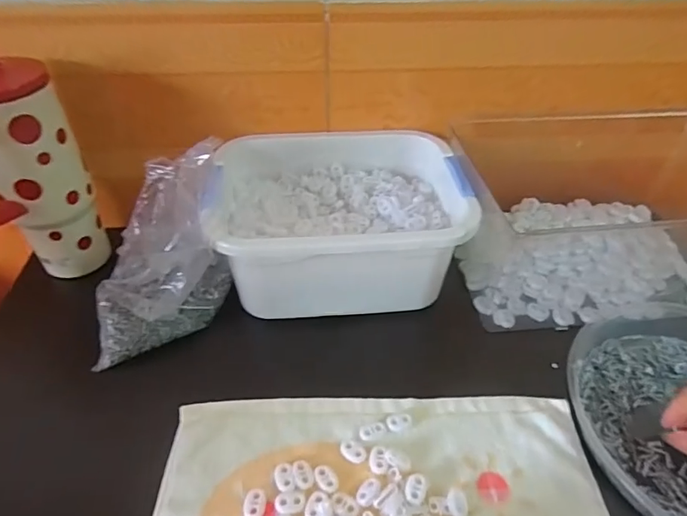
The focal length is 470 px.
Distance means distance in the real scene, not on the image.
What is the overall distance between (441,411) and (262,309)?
0.639 feet

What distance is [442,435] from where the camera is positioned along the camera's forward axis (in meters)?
0.39

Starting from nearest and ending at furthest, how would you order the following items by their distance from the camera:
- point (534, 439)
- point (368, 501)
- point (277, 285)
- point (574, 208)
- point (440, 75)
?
point (368, 501), point (534, 439), point (277, 285), point (440, 75), point (574, 208)

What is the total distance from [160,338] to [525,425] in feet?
1.12

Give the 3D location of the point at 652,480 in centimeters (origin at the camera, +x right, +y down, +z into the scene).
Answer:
(24.4, 17.5, 37.1)

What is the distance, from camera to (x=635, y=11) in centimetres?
47.4

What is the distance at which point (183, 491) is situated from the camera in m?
0.36

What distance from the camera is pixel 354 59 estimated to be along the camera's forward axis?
48.8cm

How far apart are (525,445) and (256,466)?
0.722ft

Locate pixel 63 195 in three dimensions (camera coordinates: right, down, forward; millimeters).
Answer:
(-276, -62, 465)

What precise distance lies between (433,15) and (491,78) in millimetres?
94

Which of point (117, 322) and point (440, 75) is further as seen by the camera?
point (440, 75)

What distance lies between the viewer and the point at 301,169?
21.68 inches

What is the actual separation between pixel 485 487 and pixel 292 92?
417 millimetres

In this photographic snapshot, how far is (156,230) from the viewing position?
448 mm

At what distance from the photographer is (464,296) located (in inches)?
20.11

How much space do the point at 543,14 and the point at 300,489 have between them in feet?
1.60

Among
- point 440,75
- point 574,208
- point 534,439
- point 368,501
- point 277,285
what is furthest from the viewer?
point 574,208

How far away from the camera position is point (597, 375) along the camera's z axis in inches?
17.17

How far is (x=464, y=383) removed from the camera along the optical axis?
0.49 m

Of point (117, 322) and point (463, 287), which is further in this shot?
point (463, 287)

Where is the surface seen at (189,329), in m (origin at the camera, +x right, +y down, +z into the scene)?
(-0.153, 0.071, 0.468)

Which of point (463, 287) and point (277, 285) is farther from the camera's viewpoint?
point (463, 287)
